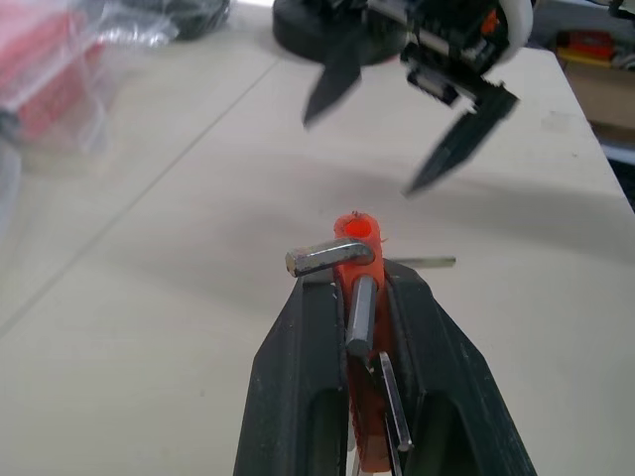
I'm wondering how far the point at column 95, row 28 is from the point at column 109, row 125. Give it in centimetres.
11.6 cm
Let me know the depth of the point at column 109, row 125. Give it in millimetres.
354 mm
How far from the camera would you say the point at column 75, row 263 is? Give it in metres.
0.241 m
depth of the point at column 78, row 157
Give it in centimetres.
31.6 cm
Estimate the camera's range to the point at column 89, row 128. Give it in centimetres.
33.9 cm
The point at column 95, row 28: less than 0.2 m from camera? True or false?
False
